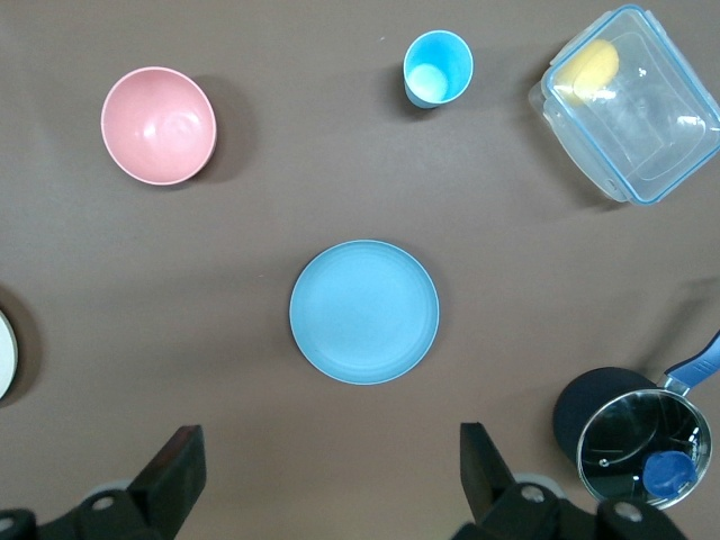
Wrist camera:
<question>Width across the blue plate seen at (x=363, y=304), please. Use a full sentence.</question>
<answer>The breadth of the blue plate seen at (x=363, y=304) is about 0.199 m.</answer>
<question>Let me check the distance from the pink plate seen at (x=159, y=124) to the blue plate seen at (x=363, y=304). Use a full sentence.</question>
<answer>The real-world distance between the pink plate seen at (x=159, y=124) and the blue plate seen at (x=363, y=304) is approximately 0.350 m.</answer>
